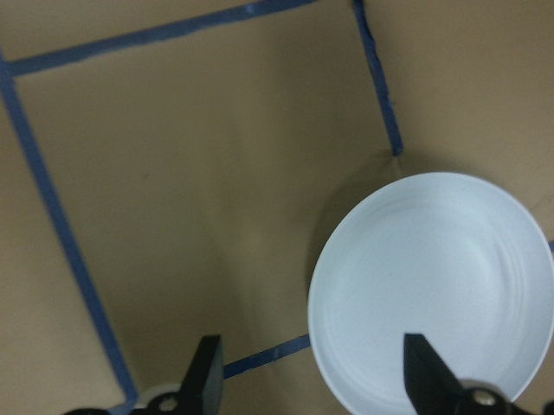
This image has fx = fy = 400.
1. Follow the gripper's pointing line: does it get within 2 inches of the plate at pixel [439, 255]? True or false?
false
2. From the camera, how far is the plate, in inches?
The depth is 12.3 inches.
